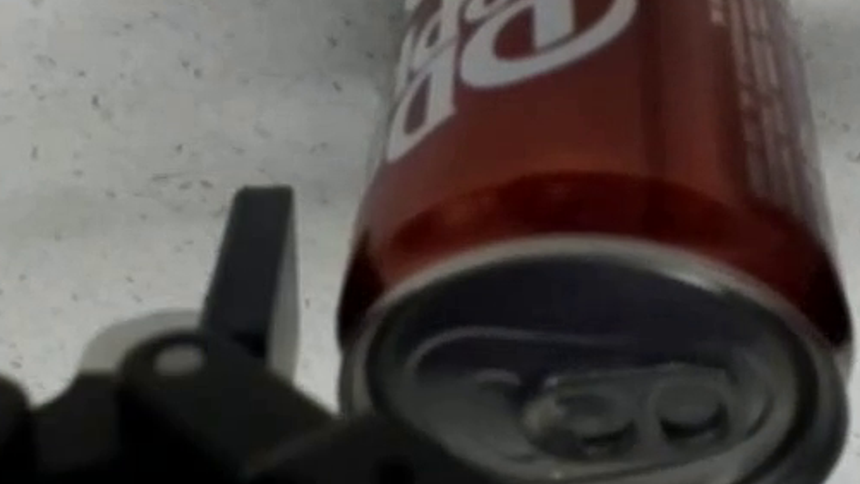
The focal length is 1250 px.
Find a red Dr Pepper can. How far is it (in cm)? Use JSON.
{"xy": [596, 321], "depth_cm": 12.6}
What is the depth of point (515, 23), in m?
0.147
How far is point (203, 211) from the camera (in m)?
0.274
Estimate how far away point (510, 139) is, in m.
0.131
